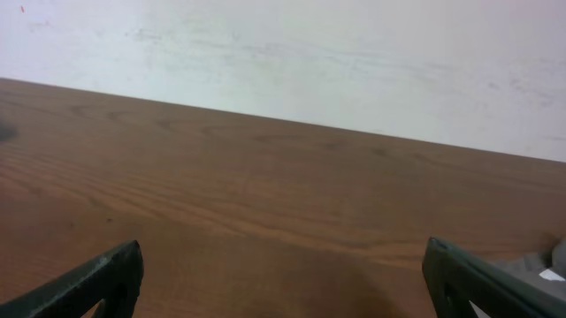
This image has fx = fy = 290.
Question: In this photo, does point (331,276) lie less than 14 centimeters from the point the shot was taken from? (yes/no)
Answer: No

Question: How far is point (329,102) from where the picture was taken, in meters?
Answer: 0.581 meters

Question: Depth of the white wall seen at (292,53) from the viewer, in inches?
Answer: 21.6 inches

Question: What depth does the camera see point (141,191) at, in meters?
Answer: 0.380 meters

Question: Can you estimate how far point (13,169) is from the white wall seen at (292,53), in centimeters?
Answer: 47.5 centimeters

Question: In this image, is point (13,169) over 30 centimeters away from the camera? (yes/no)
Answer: Yes

